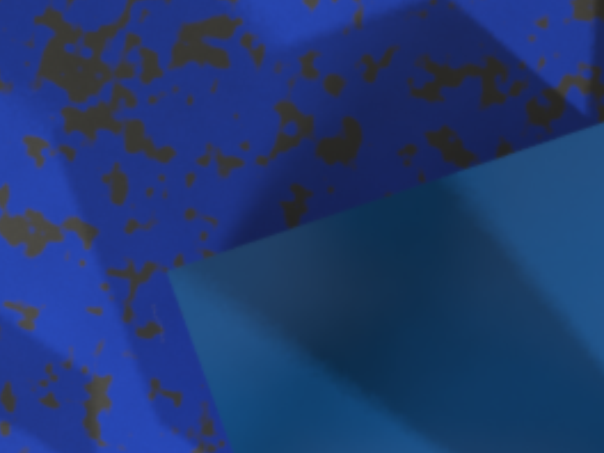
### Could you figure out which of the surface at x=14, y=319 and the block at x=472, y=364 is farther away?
the surface at x=14, y=319

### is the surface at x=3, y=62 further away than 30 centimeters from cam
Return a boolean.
false

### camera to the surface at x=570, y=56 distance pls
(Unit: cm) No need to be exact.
15 centimeters

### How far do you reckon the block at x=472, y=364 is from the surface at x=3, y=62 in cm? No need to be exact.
10 centimeters

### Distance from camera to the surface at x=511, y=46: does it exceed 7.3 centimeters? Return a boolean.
true

